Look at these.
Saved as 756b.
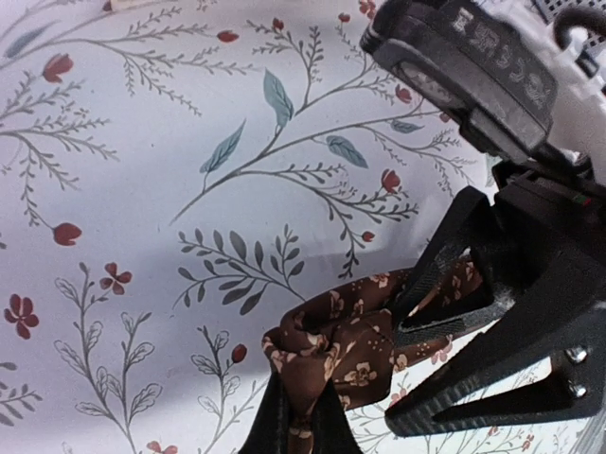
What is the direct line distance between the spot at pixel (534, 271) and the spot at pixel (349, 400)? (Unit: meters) 0.087
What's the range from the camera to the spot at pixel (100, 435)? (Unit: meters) 0.094
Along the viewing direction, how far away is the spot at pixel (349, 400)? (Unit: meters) 0.096
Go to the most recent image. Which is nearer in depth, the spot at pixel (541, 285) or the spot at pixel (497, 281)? spot at pixel (541, 285)
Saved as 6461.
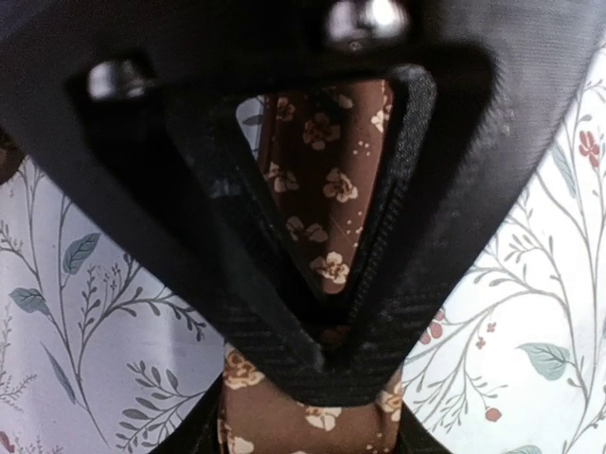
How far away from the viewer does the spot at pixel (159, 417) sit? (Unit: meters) 0.097
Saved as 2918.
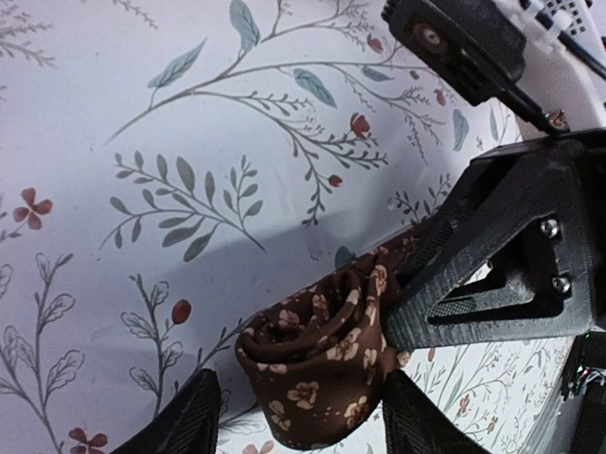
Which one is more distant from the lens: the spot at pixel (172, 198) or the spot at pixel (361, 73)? spot at pixel (361, 73)
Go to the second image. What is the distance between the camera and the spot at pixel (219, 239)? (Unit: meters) 0.041
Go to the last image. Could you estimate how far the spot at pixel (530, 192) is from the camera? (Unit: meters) 0.080
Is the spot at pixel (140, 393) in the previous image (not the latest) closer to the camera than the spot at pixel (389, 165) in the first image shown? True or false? True.
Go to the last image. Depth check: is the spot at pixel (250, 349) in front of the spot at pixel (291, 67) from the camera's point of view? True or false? True.
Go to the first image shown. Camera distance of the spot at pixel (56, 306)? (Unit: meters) 0.096
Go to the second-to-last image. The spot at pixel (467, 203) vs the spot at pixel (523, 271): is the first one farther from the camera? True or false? False.
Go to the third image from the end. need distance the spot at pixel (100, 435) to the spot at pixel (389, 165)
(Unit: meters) 0.180
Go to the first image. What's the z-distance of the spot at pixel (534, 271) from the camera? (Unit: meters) 0.104
